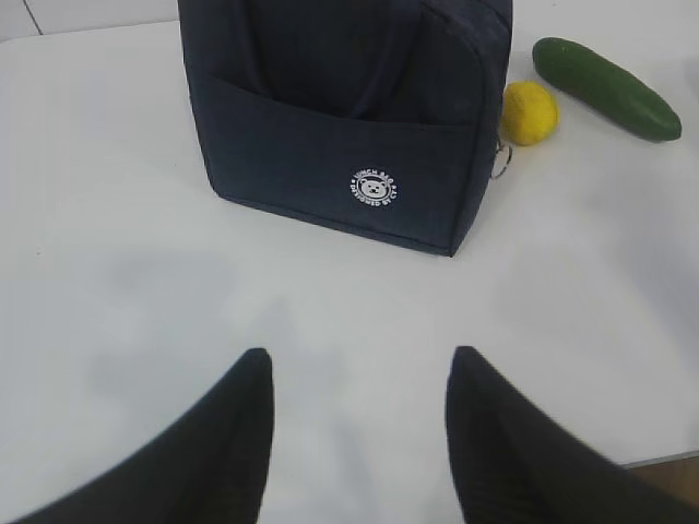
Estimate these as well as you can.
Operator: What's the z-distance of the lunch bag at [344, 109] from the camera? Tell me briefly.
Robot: Estimated at 35.1 cm.
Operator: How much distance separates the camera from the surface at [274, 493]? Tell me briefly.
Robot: Estimated at 32.7 cm.
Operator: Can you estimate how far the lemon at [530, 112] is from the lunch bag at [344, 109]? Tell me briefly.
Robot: roughly 21.5 cm
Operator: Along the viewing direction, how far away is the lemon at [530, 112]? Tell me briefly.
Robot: The lemon at [530, 112] sits about 48.5 cm away.
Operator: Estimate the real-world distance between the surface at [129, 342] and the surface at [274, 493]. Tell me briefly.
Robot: Roughly 15.4 cm.
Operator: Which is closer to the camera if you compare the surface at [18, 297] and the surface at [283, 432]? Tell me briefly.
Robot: That's the surface at [283, 432].
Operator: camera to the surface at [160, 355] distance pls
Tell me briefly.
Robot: 38.5 cm, roughly.
